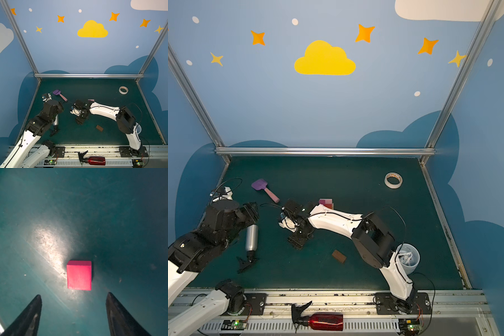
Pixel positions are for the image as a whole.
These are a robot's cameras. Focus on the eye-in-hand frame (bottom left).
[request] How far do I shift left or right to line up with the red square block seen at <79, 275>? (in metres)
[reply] 0.011 to the right
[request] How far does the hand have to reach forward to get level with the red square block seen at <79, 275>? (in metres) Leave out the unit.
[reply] 0.025
